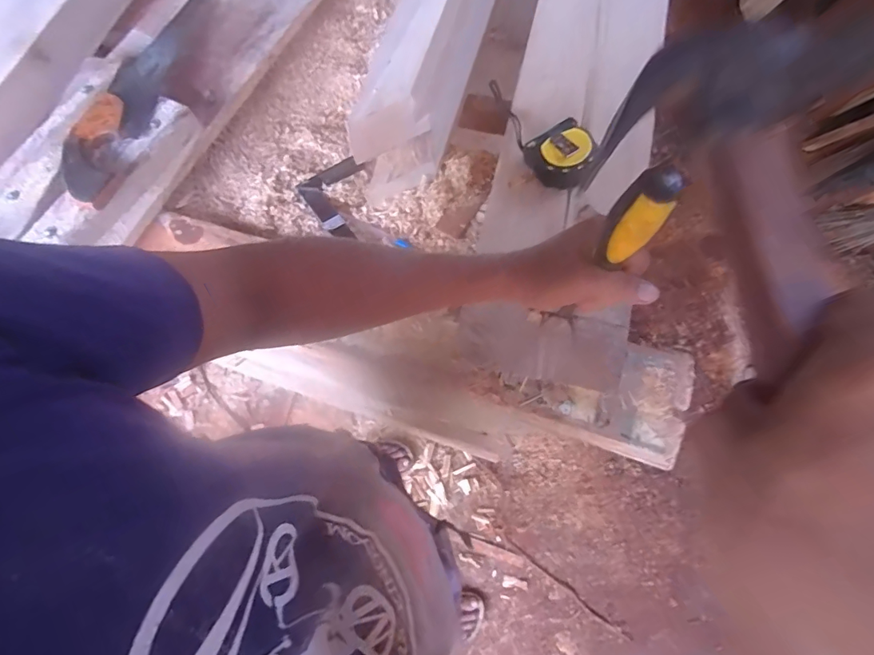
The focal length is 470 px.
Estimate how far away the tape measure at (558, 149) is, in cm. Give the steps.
Edges: (534, 174), (593, 139)
True size ≈ 7.8 cm
Apparent size = √((593 − 534)² + (174 − 139)²) = 69 px
Distance from the camera = focal length × true size ÷ apparent size = 470 × 7.8 ÷ 69 = 53.1 cm
